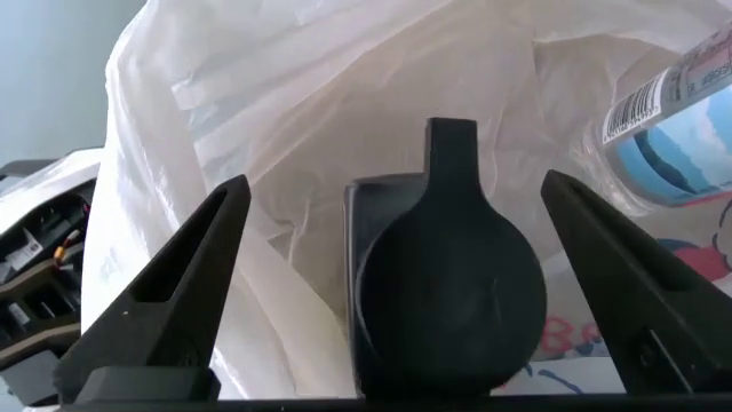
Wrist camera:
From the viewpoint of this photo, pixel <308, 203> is 20.0 centimeters away.
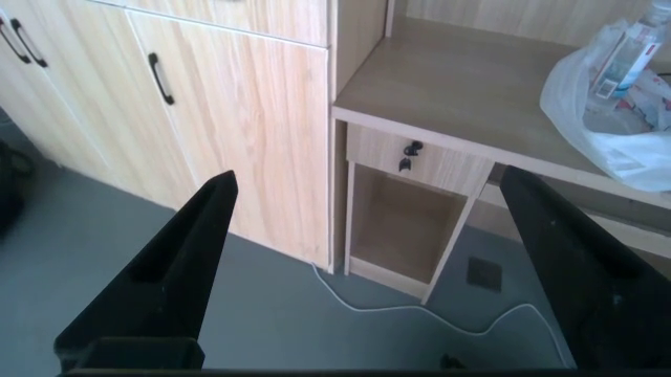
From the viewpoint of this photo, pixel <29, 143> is 125.9 centimeters away.
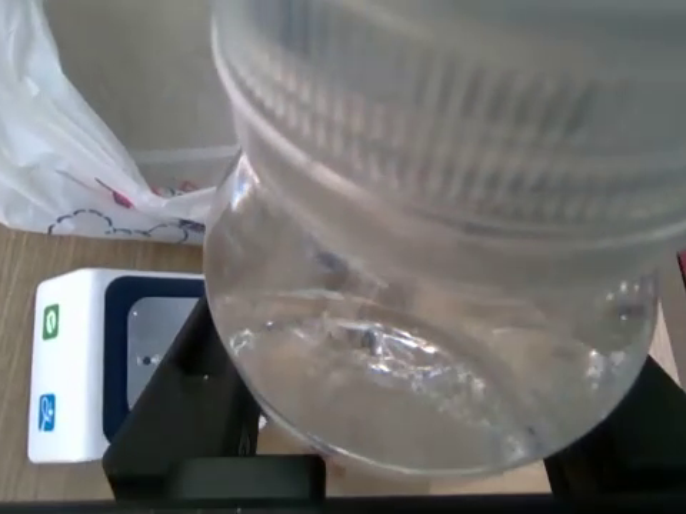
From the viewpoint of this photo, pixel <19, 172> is 25.6 centimeters away.
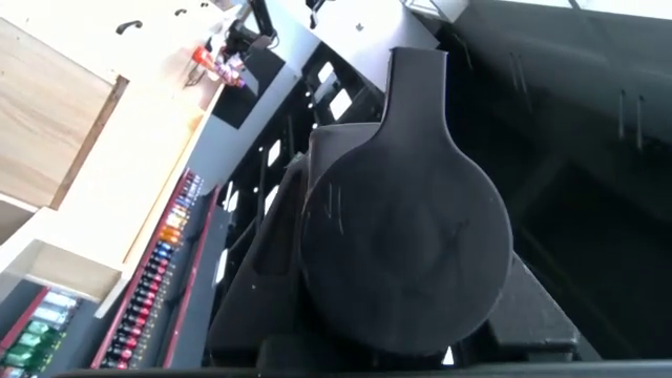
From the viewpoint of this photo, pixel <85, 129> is 54.3 centimeters away.
